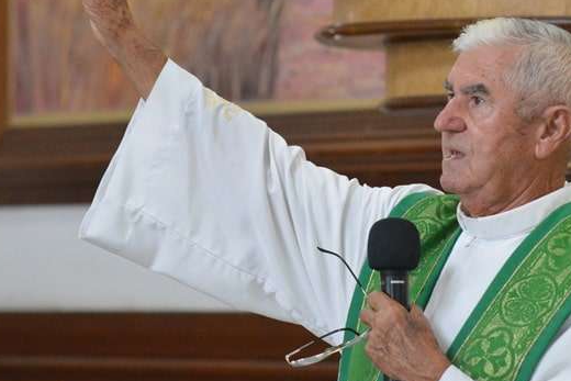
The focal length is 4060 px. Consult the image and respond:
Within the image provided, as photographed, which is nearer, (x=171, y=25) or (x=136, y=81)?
(x=136, y=81)

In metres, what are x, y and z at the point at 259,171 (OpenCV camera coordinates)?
(-0.05, -0.03, 7.20)

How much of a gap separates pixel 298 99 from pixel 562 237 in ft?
17.3

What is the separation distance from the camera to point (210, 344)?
11452mm

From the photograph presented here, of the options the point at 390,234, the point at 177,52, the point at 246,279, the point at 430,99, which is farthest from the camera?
the point at 177,52

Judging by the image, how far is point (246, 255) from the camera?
282 inches

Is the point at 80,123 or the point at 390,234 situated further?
the point at 80,123

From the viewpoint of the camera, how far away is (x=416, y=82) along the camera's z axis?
9.00 meters

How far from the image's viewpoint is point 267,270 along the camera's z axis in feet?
23.4

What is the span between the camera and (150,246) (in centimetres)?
720

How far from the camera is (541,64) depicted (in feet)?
21.1

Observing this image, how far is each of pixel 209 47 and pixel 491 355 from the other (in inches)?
236

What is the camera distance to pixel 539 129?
6.44m

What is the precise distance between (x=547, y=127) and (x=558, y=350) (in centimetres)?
56

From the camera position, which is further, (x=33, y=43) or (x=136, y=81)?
(x=33, y=43)

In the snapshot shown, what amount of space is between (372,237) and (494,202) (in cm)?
54

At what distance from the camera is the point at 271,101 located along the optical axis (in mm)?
11736

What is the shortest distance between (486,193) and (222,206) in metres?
0.82

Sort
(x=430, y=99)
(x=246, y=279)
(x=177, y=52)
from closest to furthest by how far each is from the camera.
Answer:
(x=246, y=279), (x=430, y=99), (x=177, y=52)

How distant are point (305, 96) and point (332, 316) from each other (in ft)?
14.8

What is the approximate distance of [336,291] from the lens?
7102 millimetres

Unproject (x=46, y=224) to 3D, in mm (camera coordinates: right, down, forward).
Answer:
(-737, 105, 12554)

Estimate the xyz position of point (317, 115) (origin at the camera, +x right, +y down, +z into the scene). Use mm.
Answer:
(91, -210, 11445)
